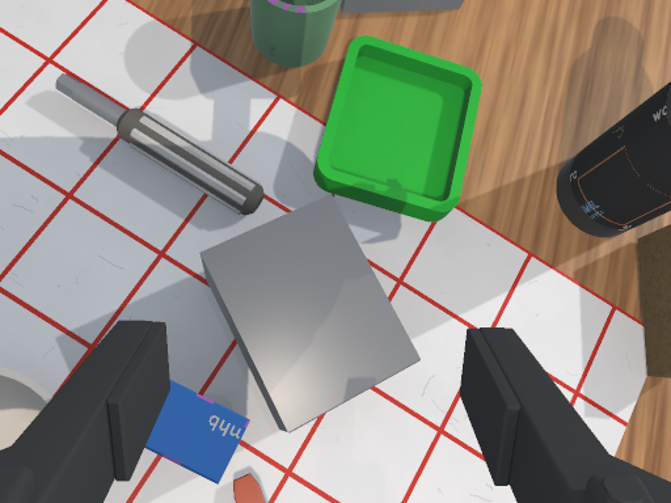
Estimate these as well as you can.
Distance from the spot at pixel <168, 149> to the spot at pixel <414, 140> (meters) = 0.13
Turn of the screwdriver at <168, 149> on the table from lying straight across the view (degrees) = 31
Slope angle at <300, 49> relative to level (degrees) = 87
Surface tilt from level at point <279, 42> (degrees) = 87
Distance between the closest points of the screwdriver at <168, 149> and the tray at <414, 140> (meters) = 0.03
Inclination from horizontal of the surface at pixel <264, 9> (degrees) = 87
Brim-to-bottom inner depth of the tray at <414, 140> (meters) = 0.01
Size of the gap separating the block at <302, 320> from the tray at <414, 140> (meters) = 0.02
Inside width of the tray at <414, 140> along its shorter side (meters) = 0.06
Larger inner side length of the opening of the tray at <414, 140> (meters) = 0.08
